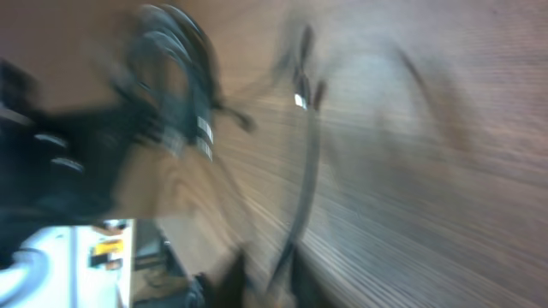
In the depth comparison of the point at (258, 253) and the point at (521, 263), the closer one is the point at (521, 263).
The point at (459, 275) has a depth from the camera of 0.186 m.
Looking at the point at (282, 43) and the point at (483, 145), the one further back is the point at (282, 43).
